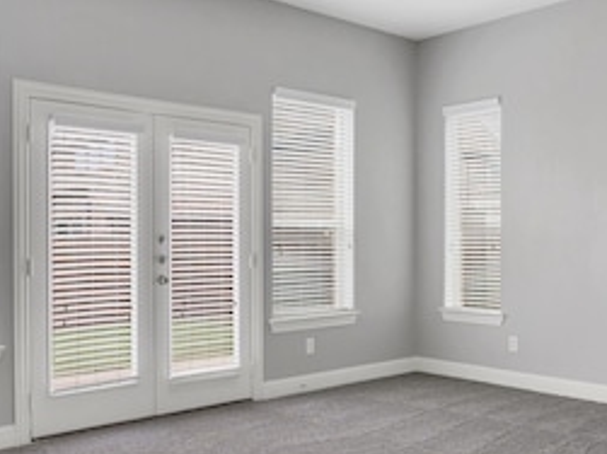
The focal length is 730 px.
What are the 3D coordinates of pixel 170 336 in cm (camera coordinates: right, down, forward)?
(-90, 75, 493)

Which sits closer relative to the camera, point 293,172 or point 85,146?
point 85,146

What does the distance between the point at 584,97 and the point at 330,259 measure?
2.32 m

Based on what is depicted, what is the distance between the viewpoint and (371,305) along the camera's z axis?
20.6ft

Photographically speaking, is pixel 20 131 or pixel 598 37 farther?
pixel 598 37

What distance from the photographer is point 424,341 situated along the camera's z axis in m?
6.55

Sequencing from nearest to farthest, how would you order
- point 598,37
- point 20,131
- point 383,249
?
1. point 20,131
2. point 598,37
3. point 383,249

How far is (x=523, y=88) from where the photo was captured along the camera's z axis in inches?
230

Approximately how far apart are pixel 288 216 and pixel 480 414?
2065 millimetres

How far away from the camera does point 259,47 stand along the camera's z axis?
555cm

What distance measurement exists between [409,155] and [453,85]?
721 mm

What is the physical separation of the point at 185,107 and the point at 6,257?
1.58 m

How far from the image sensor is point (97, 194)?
462cm

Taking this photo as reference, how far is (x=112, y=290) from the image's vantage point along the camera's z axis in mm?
4658

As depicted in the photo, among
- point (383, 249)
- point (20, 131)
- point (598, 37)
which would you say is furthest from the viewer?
point (383, 249)

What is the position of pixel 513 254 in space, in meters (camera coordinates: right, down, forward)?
(1.70, 0.23, 5.86)

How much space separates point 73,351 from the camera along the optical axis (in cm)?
448

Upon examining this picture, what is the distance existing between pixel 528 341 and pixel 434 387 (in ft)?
2.73

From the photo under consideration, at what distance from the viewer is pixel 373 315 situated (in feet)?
20.6

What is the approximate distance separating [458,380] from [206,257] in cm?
246

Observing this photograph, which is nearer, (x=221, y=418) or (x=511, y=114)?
(x=221, y=418)

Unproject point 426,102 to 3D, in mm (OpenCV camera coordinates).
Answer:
(1109, -1113, 6564)

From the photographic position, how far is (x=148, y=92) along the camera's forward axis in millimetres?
4890
